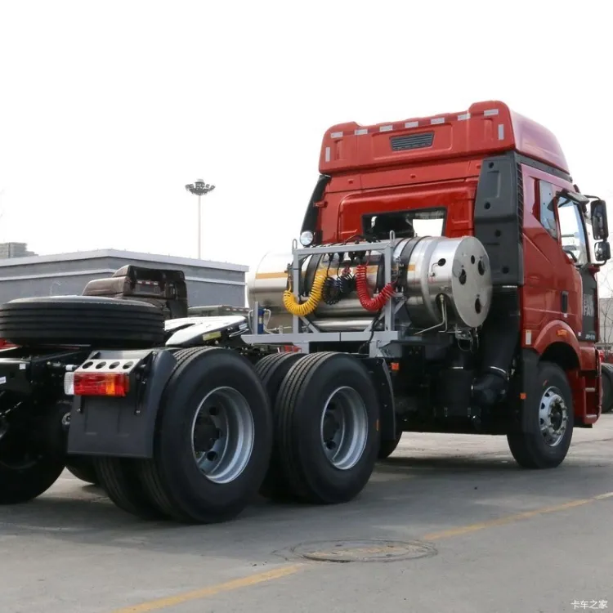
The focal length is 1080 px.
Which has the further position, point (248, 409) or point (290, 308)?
point (290, 308)

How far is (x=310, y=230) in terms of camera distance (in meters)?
12.2

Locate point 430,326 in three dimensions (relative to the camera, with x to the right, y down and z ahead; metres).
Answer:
(1.19, 0.19, 10.36)

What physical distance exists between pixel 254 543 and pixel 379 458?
6188 millimetres

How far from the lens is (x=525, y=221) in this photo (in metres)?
11.0

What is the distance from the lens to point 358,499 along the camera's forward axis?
8961 millimetres

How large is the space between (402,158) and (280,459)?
4.57m

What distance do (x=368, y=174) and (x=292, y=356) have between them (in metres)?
3.79

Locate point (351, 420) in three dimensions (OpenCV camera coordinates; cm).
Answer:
(37, 96, 905)

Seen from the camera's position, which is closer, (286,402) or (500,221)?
(286,402)

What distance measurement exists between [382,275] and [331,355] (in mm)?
1605

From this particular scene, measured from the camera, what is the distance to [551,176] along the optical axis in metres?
11.8

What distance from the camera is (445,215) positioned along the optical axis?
37.0ft

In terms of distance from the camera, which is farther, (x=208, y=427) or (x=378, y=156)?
(x=378, y=156)

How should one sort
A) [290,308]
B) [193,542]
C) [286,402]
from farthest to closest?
[290,308], [286,402], [193,542]

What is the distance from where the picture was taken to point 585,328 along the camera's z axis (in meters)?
12.4

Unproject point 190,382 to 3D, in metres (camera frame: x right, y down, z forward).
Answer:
(-0.79, 0.52, 7.37)

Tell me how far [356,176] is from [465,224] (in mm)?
1621

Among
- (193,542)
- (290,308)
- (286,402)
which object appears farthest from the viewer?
(290,308)

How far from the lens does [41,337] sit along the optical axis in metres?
8.01

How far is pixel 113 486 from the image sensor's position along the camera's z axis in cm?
742

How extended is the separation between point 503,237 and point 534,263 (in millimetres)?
532

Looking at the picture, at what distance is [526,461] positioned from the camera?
444 inches
